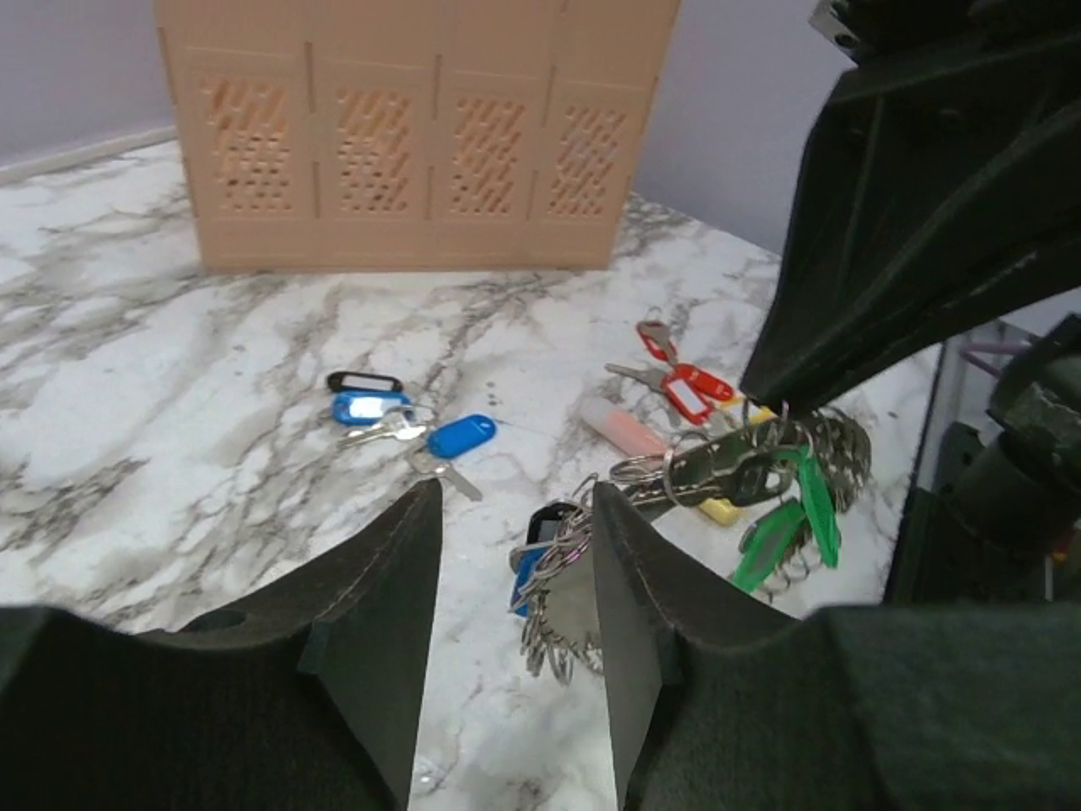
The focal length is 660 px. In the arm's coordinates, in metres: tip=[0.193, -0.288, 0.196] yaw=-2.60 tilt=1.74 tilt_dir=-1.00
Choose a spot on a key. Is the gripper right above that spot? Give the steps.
Key: at (423, 460)
Where the gripper would land: (451, 797)
Offset right in the image ≈ -0.036 m
Offset up in the image ≈ 0.178 m
Image right, in the arm's axes = (cos(yaw), sin(yaw)) = (cos(-2.60), sin(-2.60)) = (-0.857, -0.516)
Image up, in the arm's axes = (-sin(yaw), cos(yaw)) = (0.516, -0.857)
Move = offset right × image right + offset up × image up = -0.036 × (-0.857, -0.516) + 0.178 × (0.516, -0.857) = (0.123, -0.134) m
Goal = tip + move = (0.193, -0.288) + (0.123, -0.134) = (0.316, -0.422) m
Length of the move = √(0.123² + (-0.134)²) = 0.182 m
Lined up (within 0.02 m)? 0.182 ≥ 0.02, so no
